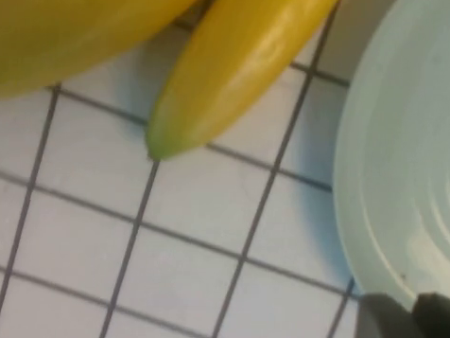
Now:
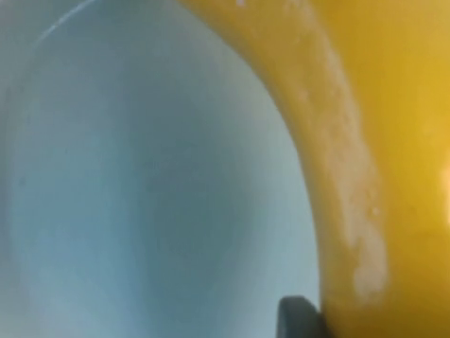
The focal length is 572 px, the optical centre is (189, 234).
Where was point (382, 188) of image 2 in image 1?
out of view
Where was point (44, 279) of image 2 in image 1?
[408, 159]
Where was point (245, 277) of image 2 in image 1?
out of view
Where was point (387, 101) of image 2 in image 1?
out of view
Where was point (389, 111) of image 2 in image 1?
out of view
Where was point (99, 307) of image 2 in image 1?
[441, 195]
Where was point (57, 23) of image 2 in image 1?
out of view
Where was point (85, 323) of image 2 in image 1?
[424, 204]
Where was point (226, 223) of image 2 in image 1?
out of view
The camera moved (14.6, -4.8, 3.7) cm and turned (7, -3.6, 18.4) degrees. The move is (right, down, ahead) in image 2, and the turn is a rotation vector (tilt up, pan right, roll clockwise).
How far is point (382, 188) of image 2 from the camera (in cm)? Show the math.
In image 1: out of view, so can't triangulate
Depth: about 8.6 cm
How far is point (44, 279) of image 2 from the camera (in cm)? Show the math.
In image 1: (408, 159)
Lens distortion: small
With the camera's turn undone = (408, 159) rotated by (-7, 3.6, -18.4) degrees = (421, 156)
Disparity in x = 421 - 44 = 377 px
Pixels from centre = 421 - 189 = 232 px
Depth = (focal length * move right - pixels from centre * move ahead) / disparity = (572 * 14.6 - 232 * 3.7) / 377 = (8351.2 - 858.4) / 377 = 7492.8 / 377 = 19.9 cm
